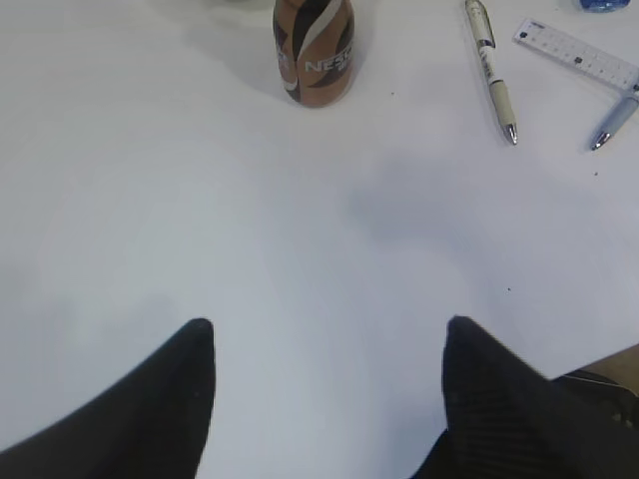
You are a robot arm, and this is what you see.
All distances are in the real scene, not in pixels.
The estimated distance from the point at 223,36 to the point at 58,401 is 12.4 inches.
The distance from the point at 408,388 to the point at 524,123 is 9.1 inches.
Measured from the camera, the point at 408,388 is 13.8 inches away.
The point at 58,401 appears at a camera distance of 13.8 inches.
